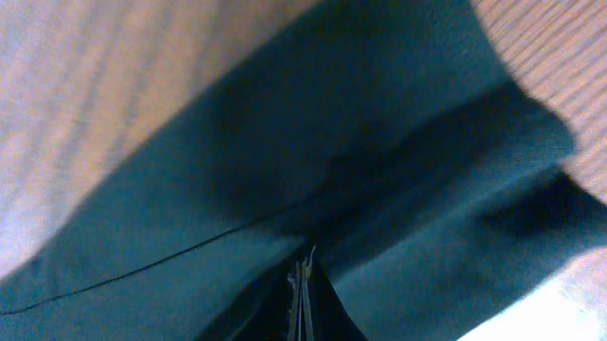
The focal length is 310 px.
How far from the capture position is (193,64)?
112 mm

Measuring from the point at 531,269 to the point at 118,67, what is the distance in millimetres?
167

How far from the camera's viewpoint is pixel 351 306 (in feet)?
0.39

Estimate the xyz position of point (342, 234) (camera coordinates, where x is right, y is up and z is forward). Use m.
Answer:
(0.016, -0.024, 0.115)

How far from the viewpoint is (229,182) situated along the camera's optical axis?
12.0 cm

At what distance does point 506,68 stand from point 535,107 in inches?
0.59

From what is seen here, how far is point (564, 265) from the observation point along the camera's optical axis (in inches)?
4.00

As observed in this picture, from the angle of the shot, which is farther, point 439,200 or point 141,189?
point 141,189

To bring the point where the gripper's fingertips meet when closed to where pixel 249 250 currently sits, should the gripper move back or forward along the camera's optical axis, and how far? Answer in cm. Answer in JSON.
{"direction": "forward", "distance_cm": 2.9}

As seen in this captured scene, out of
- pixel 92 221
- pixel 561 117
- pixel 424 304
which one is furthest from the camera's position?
pixel 92 221

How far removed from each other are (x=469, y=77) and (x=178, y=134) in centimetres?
10.5

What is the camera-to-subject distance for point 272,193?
118 mm

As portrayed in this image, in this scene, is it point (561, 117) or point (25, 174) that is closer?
point (561, 117)

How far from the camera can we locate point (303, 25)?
0.10m

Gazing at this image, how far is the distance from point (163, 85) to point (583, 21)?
0.14 meters

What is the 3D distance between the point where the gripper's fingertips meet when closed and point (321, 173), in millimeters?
39

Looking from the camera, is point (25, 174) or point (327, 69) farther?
point (25, 174)

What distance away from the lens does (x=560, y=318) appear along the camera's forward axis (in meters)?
0.10

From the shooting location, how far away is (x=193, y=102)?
0.379 ft

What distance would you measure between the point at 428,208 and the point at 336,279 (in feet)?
0.14

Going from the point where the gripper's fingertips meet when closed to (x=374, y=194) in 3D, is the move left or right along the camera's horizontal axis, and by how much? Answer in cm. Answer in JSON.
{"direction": "right", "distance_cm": 2.6}

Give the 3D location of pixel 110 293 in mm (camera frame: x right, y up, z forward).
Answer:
(-88, -58, 142)

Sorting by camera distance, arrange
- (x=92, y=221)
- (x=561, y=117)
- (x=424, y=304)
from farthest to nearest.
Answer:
(x=92, y=221) > (x=424, y=304) > (x=561, y=117)

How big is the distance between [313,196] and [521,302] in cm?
8.1

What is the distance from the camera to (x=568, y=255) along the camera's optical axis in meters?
0.10

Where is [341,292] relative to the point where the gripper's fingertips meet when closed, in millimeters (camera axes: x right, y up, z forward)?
(16, -12, 23)

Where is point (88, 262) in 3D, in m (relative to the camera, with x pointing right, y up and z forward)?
(-0.097, -0.043, 0.140)
